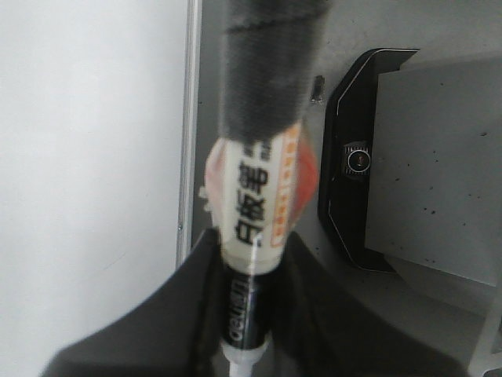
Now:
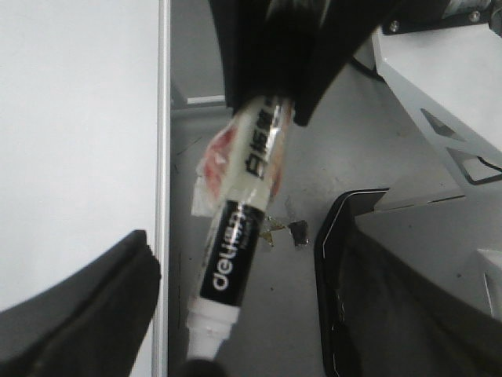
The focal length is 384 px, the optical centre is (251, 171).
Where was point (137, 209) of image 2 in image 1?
[169, 15]
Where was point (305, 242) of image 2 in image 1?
[319, 98]
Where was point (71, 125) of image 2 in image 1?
out of view
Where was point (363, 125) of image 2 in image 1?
out of view
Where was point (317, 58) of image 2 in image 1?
moved
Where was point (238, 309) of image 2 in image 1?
moved
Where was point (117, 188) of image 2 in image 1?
out of view
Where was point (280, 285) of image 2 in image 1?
hidden
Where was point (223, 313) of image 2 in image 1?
moved
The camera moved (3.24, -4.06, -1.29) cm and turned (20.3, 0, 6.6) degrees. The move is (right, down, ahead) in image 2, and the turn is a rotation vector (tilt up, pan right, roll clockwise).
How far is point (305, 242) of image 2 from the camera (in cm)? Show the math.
Same point in image 1: (319, 98)
Lens distortion: small
With the camera's turn undone = (319, 98) rotated by (-20.3, 0, -6.6) degrees = (318, 228)
Disparity in y = 228 - 242 = -14 px
Pixels from centre = 228 - 171 = 57 px
Depth = (focal length * move down - pixels from centre * move ahead) / disparity = (384 * (-4.06) - 57 * (-1.29)) / (-14) = (-1559.04 - (-73.53)) / (-14) = -1485.51 / (-14) = 106.1 cm
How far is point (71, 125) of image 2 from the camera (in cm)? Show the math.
Same point in image 1: out of view, so can't triangulate
Depth by eye ≈ 35.6 cm
